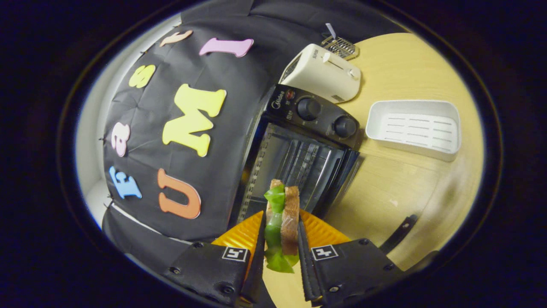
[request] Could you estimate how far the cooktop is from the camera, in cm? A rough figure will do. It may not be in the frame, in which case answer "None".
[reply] None
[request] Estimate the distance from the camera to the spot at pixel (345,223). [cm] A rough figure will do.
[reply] 20 centimeters
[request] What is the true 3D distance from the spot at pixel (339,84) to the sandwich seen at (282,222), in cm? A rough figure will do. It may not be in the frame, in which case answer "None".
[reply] 29 centimeters
